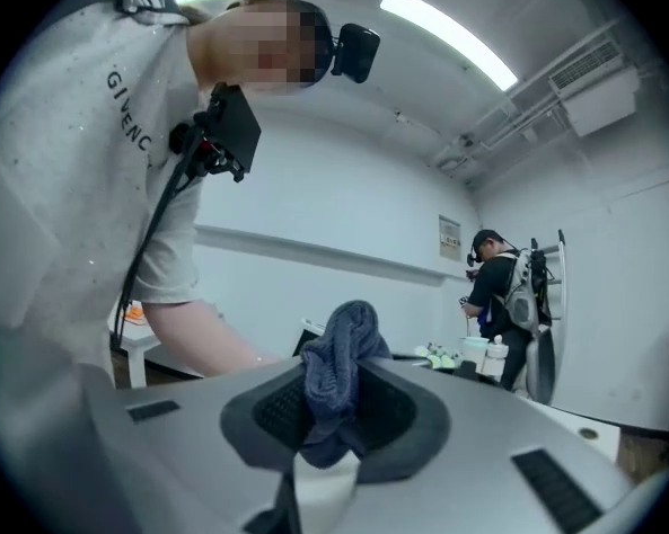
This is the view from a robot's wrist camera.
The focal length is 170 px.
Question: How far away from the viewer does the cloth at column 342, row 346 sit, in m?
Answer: roughly 0.10 meters

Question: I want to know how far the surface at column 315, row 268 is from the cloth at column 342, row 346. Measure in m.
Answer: roughly 1.55 meters

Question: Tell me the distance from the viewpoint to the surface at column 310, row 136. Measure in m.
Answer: roughly 1.72 meters

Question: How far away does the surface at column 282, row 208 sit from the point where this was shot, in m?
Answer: roughly 1.53 meters

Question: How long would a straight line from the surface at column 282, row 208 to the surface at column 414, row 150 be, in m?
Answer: roughly 2.00 meters

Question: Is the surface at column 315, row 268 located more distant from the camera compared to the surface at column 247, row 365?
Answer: yes

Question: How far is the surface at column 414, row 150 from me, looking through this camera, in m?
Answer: roughly 2.00 meters

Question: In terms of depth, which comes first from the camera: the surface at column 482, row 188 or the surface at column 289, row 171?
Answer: the surface at column 289, row 171

